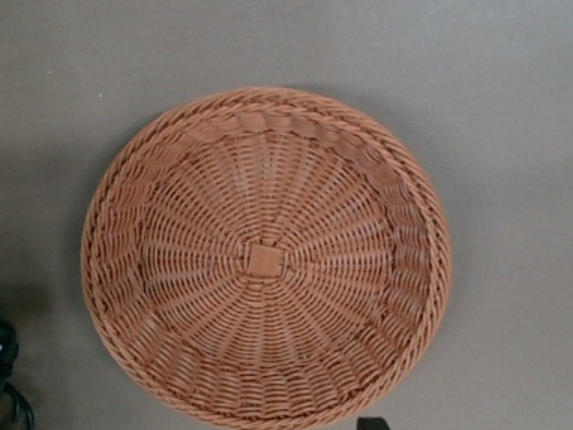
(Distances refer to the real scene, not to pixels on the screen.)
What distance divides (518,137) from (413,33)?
12.2 centimetres

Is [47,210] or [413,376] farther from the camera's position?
[413,376]

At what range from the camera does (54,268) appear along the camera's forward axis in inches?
20.14

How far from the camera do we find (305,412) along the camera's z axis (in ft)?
1.64

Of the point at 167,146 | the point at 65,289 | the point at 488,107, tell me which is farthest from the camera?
the point at 65,289

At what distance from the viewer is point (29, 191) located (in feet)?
1.61

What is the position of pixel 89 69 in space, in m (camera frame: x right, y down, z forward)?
(-0.159, -0.117, 0.465)

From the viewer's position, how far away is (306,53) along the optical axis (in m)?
0.47

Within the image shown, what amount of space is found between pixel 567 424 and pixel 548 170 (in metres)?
0.26

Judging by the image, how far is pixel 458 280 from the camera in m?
0.52

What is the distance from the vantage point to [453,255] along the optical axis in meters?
0.51

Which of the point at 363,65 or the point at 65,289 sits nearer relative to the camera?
the point at 363,65

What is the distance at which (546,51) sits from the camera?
469 millimetres

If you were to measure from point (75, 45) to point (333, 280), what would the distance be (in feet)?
0.94

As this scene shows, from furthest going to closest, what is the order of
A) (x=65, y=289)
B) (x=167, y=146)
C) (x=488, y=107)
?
1. (x=65, y=289)
2. (x=488, y=107)
3. (x=167, y=146)

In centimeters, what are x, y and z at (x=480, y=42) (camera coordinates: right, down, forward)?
(15.2, -13.5, 46.6)

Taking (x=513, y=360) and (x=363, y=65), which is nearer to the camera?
(x=363, y=65)

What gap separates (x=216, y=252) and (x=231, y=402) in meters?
0.13

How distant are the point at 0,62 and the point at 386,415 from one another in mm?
466

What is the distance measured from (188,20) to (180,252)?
0.19 metres

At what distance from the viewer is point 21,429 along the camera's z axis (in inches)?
21.72

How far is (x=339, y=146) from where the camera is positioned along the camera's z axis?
0.46m

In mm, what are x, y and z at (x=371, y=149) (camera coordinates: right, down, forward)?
(62, -48, 434)
